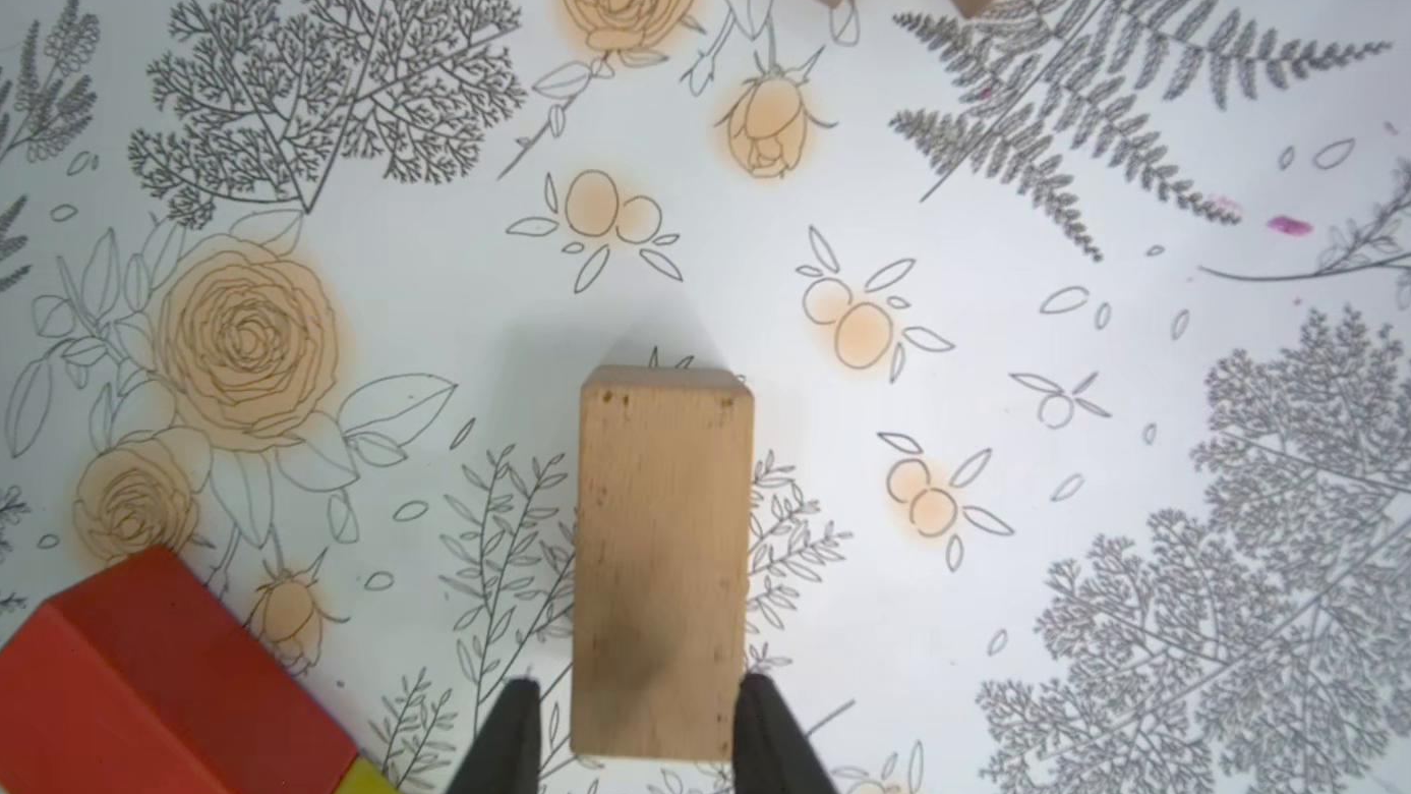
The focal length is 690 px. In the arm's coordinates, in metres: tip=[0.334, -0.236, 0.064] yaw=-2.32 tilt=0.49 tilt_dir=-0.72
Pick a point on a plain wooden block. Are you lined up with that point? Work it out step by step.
Plain wooden block: at (663, 559)
Going straight down, the gripper lands at: (629, 646)
Gap right in the picture ≈ 0.006 m
Gap up in the picture ≈ 0.014 m
Picture right, in the arm's axes = (cos(yaw), sin(yaw)) = (cos(-2.32), sin(-2.32)) = (-0.681, -0.732)
Picture up, in the arm's axes = (-sin(yaw), cos(yaw)) = (0.732, -0.681)
Move = gap right × picture right + gap up × picture up = 0.006 × (-0.681, -0.732) + 0.014 × (0.732, -0.681) = (0.006, -0.014) m
Target = tip + move = (0.334, -0.236) + (0.006, -0.014) = (0.340, -0.250) m
Distance to move = √(0.006² + (-0.014)²) = 0.015 m
Lined up (within 0.02 m)? 0.015 < 0.02, so yes
